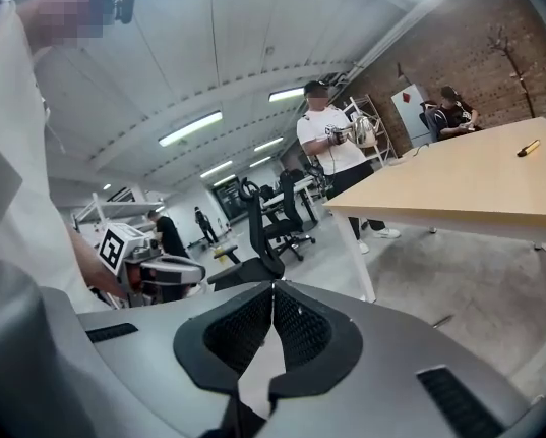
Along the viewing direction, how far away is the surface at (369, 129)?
about 80.1cm

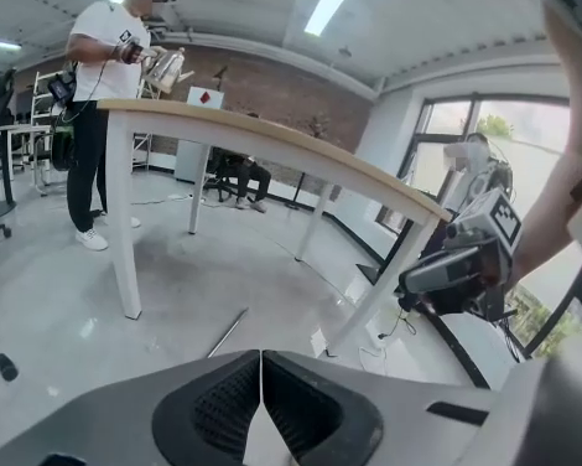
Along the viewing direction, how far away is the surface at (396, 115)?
about 274.8cm

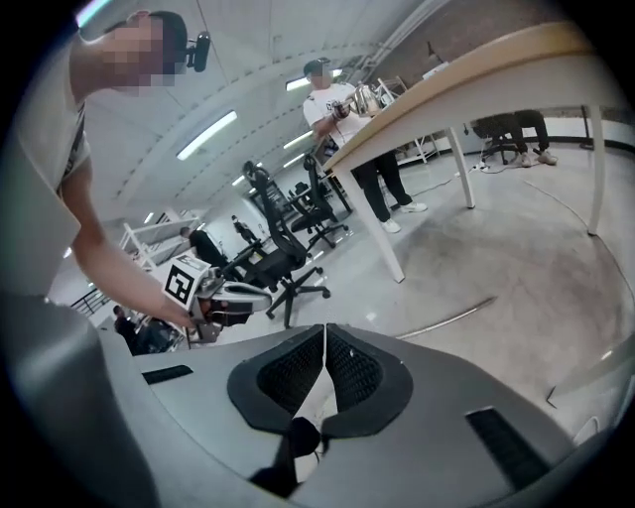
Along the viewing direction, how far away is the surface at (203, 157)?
about 267.9cm

